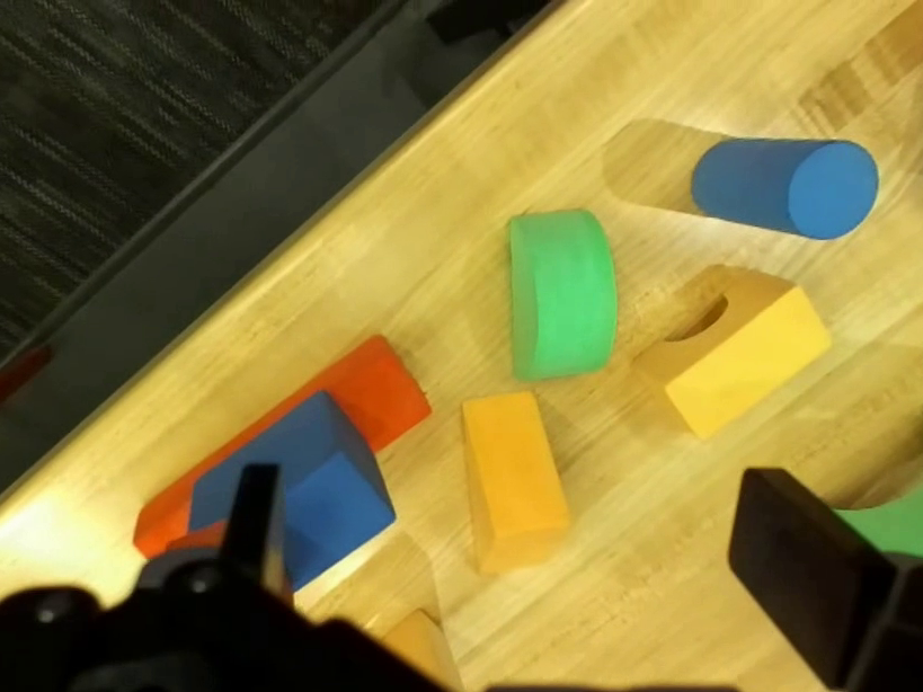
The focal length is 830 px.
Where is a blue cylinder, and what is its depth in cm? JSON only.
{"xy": [787, 186], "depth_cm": 32.1}
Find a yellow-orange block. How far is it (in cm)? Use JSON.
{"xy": [517, 479], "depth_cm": 39.7}
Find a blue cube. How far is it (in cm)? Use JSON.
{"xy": [302, 489], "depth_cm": 30.1}
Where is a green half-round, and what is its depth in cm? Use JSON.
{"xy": [565, 294], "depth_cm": 36.4}
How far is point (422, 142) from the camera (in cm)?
37.4
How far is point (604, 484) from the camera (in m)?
0.444
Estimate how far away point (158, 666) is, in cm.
11.0
